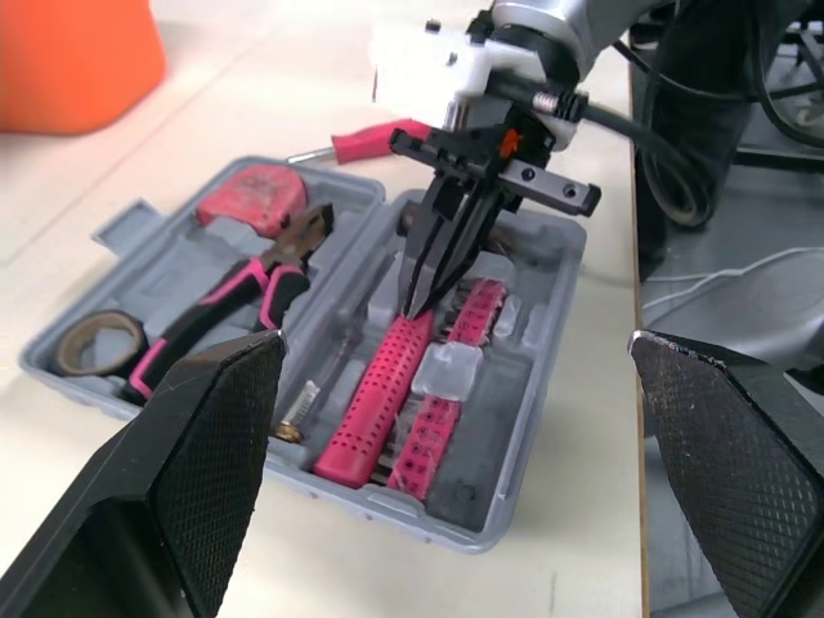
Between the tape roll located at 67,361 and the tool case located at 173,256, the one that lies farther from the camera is the tool case.
